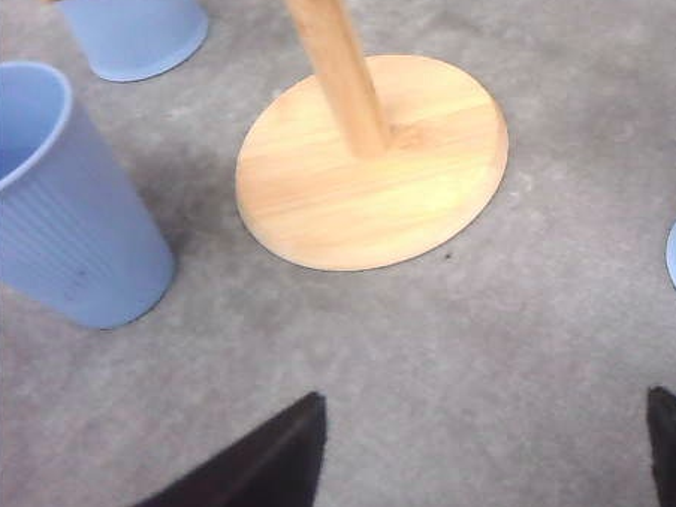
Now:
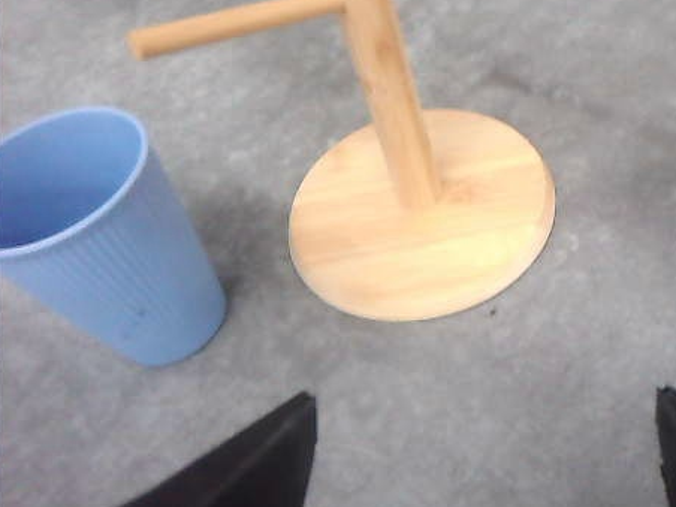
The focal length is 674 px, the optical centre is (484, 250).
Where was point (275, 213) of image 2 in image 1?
[222, 168]
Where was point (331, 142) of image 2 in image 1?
[276, 94]
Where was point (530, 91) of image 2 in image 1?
[480, 33]
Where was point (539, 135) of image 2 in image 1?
[490, 76]
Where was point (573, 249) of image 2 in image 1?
[527, 189]
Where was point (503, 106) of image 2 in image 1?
[453, 49]
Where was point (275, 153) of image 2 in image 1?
[220, 107]
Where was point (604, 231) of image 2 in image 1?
[558, 169]
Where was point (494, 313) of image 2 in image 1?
[448, 257]
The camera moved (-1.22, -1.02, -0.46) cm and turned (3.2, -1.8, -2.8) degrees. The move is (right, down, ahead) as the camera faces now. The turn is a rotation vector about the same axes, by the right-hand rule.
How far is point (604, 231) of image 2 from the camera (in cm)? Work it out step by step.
Same point in image 1: (558, 169)
Lens distortion: small
Corrected for the turn = (558, 169) rotated by (-3.2, 1.8, 2.8) degrees = (582, 211)
Disparity in x = 582 - 604 = -22 px
Pixels from centre = 582 - 484 = 98 px
Depth = (focal length * move right - pixels from centre * move ahead) / disparity = (674 * (-1.22) - 98 * (-0.46)) / (-22) = (-822.28 - (-45.08)) / (-22) = -777.2 / (-22) = 35.3 cm
